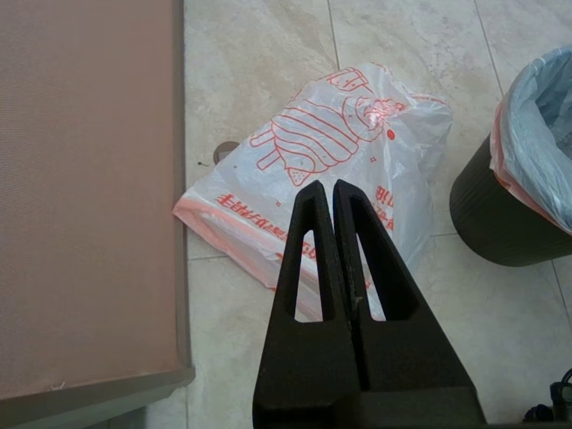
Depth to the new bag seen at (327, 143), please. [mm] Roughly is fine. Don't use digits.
six hundred seventy-seven millimetres
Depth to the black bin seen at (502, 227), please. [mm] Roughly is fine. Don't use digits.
six hundred eight millimetres
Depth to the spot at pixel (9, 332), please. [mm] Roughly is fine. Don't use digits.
three hundred thirty-four millimetres
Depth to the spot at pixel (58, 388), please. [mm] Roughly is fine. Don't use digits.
three hundred seventy-eight millimetres
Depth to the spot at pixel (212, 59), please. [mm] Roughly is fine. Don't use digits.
nine hundred fourteen millimetres
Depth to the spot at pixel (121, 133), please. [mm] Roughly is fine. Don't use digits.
five hundred fifty-one millimetres
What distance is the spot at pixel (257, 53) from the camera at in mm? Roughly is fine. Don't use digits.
nine hundred twenty-two millimetres
